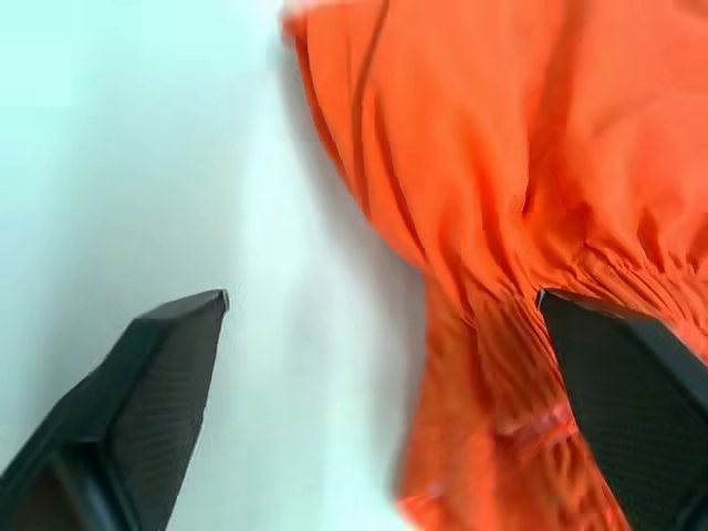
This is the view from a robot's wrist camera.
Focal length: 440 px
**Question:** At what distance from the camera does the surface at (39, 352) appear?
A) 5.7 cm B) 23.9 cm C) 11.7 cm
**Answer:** C

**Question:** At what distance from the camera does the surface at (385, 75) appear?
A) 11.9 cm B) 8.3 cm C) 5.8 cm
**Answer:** A

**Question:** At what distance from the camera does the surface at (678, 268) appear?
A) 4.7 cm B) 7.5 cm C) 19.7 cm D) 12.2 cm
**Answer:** D

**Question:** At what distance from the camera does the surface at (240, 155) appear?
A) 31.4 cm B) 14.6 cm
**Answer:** B

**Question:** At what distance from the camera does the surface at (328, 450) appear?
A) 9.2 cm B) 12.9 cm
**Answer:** B

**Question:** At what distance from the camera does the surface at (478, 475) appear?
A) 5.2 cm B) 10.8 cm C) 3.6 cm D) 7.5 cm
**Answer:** B

